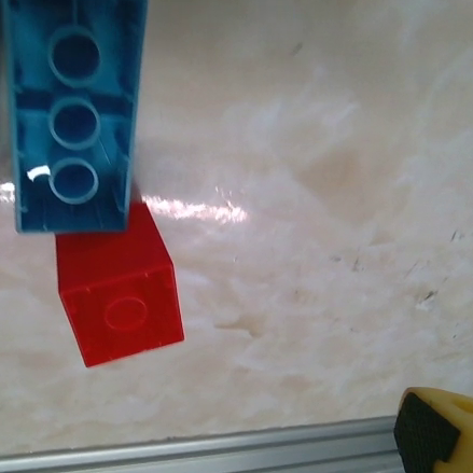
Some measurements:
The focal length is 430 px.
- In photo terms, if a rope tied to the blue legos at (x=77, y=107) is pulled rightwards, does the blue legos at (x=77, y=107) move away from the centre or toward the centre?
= toward the centre
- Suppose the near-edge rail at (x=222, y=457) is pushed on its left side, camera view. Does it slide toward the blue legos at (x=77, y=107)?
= no
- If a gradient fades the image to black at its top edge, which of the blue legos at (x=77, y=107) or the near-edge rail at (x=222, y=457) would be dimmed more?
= the blue legos
